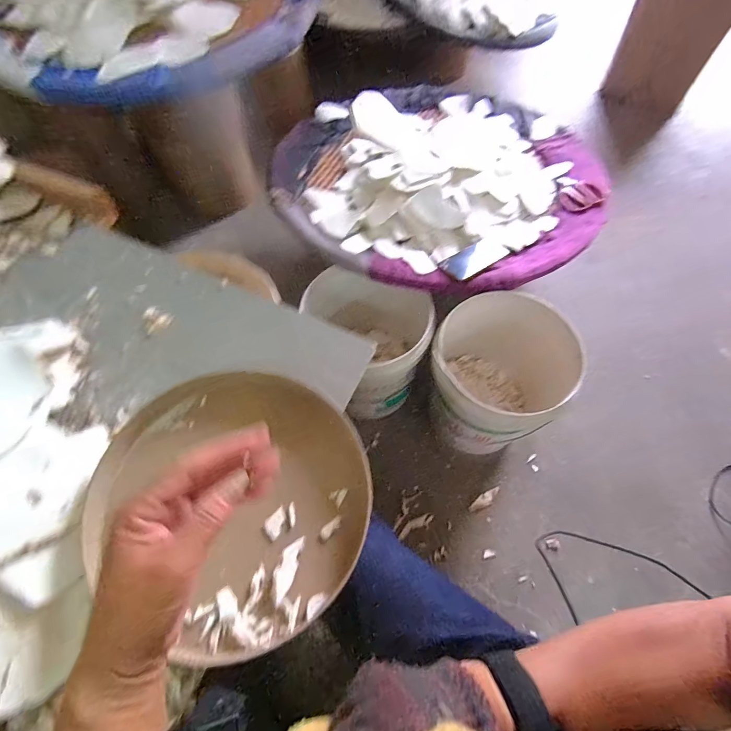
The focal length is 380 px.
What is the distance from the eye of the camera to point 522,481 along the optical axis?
948 millimetres

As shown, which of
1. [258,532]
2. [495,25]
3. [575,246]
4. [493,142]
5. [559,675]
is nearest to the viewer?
[559,675]

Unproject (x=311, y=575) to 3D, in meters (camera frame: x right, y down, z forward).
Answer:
(-0.059, 0.231, 0.416)

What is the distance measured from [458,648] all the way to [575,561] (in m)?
0.641

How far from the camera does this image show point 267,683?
1.405 ft

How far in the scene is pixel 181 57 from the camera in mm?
849

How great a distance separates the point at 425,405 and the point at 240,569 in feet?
2.212

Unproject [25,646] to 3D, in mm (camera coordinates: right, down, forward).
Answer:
(-322, 266, 358)

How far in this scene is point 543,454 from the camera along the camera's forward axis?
0.980 meters

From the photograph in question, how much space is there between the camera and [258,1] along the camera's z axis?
95.2 centimetres

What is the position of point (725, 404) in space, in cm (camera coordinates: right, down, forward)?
(95.3, 10.3, 100.1)

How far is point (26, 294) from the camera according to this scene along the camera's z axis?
58.7 centimetres

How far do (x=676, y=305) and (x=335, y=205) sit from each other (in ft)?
3.576

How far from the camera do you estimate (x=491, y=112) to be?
3.826ft

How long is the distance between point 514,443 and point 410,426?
0.886ft

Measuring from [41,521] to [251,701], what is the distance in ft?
0.978

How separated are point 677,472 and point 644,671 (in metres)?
0.905

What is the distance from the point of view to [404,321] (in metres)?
1.064

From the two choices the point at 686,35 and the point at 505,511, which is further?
the point at 686,35

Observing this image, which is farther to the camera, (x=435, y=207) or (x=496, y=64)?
(x=496, y=64)

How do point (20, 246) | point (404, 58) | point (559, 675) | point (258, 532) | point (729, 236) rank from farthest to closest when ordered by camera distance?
point (404, 58), point (729, 236), point (20, 246), point (258, 532), point (559, 675)

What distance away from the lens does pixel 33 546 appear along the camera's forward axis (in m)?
0.393
